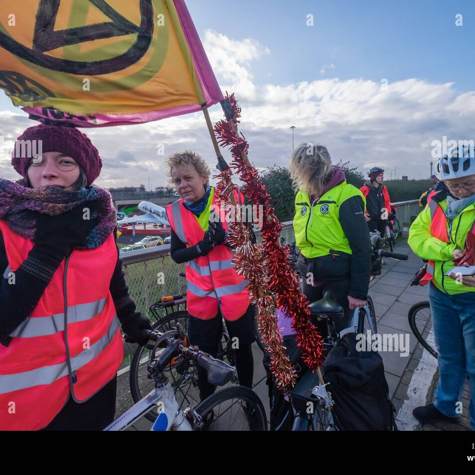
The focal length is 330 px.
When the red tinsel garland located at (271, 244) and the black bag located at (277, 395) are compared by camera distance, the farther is the black bag.
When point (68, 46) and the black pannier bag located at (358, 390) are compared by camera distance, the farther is the black pannier bag located at (358, 390).
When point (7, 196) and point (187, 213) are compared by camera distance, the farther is point (187, 213).
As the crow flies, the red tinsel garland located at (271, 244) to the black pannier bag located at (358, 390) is 68 centimetres.
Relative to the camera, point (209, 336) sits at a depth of 188 centimetres.
